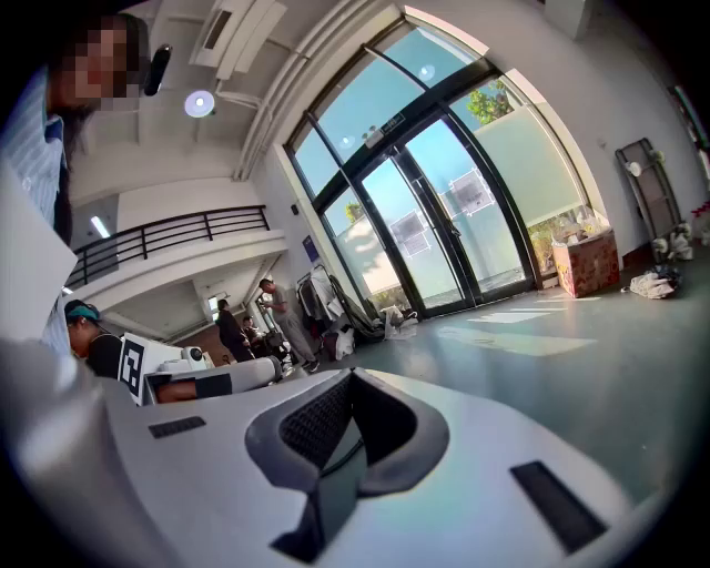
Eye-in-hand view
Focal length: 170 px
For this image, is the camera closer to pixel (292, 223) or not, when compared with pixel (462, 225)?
no
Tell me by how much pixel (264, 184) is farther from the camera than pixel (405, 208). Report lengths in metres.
0.98m
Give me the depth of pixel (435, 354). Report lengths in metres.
1.53m
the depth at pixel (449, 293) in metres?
2.12m
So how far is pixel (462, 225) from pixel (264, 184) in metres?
3.78m
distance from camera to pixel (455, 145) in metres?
1.47m
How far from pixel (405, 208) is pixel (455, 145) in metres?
1.00m
